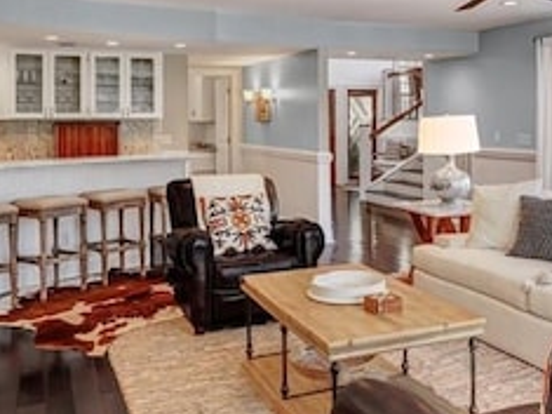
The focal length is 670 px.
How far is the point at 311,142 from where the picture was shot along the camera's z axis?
7.76 metres

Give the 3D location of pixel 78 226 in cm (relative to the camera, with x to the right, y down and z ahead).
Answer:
(-159, 12, 582)

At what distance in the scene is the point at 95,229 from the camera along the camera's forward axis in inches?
239

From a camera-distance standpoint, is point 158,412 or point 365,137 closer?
point 158,412

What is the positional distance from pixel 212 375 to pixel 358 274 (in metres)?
1.00

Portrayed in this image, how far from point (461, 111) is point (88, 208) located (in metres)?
4.79

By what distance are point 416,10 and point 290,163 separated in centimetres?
279

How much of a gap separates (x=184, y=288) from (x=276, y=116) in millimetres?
4570

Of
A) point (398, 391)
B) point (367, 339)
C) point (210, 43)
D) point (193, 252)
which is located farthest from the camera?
point (210, 43)

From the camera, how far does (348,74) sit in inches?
496

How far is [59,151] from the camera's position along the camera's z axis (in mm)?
6961

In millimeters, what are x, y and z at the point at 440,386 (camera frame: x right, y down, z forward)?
(867, 909, 3522)

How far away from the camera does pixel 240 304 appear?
15.0 feet

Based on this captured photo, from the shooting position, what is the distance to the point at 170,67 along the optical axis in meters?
7.81

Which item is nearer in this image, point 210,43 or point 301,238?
point 301,238

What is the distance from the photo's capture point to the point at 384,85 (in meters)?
12.3

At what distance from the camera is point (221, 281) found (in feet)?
14.7

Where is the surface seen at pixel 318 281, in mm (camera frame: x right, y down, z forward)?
(225, 346, 3350)

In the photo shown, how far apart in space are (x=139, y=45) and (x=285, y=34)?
1444 mm

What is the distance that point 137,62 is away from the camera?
23.2ft

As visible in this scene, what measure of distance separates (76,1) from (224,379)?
11.8 ft

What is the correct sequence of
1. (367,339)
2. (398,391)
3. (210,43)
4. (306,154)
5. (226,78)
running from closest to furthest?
1. (398,391)
2. (367,339)
3. (210,43)
4. (306,154)
5. (226,78)

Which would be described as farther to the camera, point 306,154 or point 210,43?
point 306,154
